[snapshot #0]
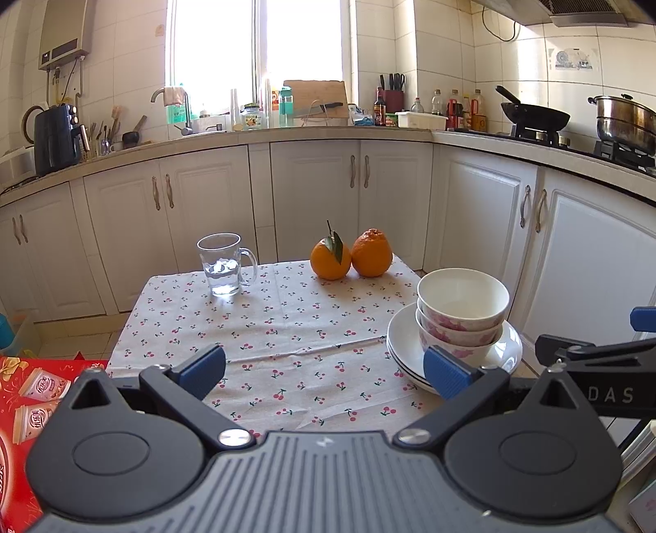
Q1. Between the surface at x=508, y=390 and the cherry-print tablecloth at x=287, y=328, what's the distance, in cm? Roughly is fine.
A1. 39 centimeters

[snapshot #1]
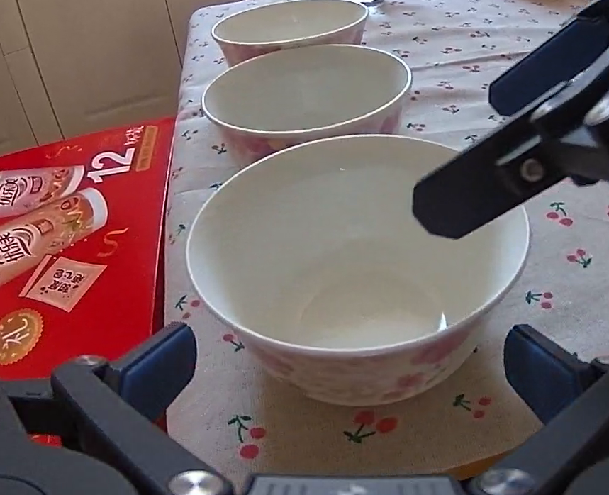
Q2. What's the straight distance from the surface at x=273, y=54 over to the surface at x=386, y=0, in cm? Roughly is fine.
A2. 30 centimeters

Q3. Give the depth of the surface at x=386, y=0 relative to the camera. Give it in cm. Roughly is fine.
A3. 53 centimeters

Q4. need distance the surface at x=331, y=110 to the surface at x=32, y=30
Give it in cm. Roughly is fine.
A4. 118 centimeters

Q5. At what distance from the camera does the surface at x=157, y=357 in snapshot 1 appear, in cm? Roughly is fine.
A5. 12 centimeters

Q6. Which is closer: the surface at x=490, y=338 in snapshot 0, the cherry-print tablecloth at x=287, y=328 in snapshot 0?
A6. the surface at x=490, y=338 in snapshot 0

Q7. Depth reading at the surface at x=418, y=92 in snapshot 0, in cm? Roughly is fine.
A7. 138 centimeters

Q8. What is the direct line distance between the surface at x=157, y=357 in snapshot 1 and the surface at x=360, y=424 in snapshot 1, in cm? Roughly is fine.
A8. 8 centimeters

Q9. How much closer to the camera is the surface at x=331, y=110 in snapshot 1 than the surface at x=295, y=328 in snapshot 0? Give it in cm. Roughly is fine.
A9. 15 centimeters

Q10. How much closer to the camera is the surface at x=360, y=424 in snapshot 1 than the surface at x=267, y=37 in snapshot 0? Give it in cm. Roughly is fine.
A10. 119 centimeters

